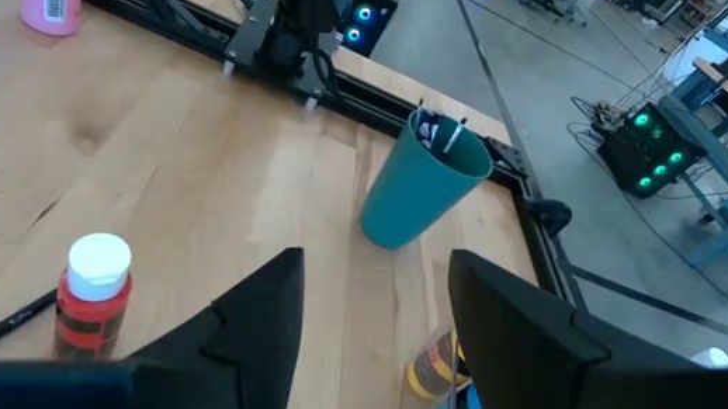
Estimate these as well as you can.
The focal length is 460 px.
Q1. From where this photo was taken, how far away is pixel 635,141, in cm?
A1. Approximately 328.9 cm.

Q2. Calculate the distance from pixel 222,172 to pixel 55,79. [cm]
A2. Approximately 17.4 cm.

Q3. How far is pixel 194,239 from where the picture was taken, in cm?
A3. Approximately 35.8 cm.

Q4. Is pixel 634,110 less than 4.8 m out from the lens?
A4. Yes.

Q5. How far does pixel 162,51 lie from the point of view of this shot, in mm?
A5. Approximately 498 mm.

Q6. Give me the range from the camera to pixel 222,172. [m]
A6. Approximately 0.422 m.

